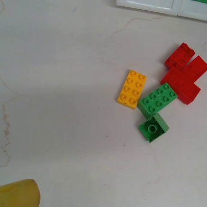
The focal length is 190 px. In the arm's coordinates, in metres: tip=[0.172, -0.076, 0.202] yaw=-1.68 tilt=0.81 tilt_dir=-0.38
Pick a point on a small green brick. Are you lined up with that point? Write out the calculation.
Small green brick: pixel (153, 128)
Spot straight below the gripper: (97, 184)
Offset right in the picture ≈ 0.081 m
Offset up in the picture ≈ 0.081 m
Picture right, in the arm's axes = (cos(yaw), sin(yaw)) = (cos(-1.68), sin(-1.68)) = (-0.109, -0.994)
Picture up, in the arm's axes = (-sin(yaw), cos(yaw)) = (0.994, -0.109)
Move = offset right × picture right + offset up × picture up = 0.081 × (-0.109, -0.994) + 0.081 × (0.994, -0.109) = (0.072, -0.089) m
New position = tip + move = (0.172, -0.076) + (0.072, -0.089) = (0.244, -0.165) m
Distance to move = √(0.072² + (-0.089)²) = 0.114 m
Lined up (within 0.02 m)? 0.114 ≥ 0.02, so no
